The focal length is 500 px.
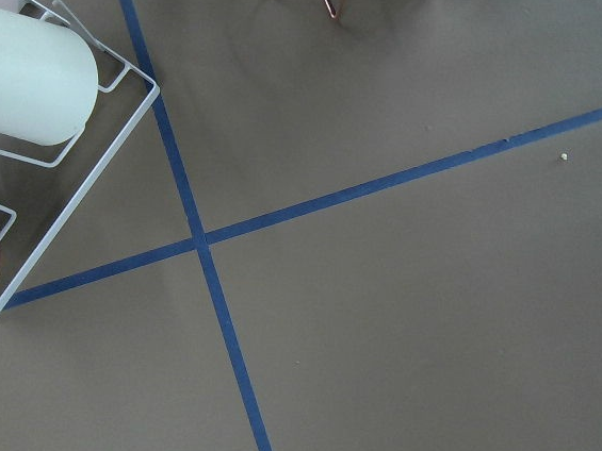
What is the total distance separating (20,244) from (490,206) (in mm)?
379

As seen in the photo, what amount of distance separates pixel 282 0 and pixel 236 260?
21.9cm

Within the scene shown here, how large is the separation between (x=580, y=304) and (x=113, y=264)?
0.38 meters

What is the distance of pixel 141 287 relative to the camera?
0.39 metres

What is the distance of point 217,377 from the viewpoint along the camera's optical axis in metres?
0.39

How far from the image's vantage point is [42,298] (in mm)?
389

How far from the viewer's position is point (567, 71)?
420 millimetres

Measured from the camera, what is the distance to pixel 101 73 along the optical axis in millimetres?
397

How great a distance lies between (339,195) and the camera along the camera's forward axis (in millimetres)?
405

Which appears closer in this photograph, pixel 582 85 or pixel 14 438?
pixel 14 438

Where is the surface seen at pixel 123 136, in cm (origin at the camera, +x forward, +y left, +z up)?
(39.5, 14.2, 7.1)

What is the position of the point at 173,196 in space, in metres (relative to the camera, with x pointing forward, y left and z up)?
(0.398, 0.103, 0.024)

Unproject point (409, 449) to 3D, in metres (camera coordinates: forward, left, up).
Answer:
(0.398, -0.087, -0.179)

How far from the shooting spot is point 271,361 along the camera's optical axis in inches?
15.58

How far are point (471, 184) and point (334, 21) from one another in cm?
17.8

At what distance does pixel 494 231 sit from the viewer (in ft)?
1.35

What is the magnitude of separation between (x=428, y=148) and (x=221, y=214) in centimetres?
18.0

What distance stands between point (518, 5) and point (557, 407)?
33.9 cm

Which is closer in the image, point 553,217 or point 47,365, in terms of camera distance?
point 47,365

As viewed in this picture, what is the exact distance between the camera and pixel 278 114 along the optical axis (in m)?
0.41
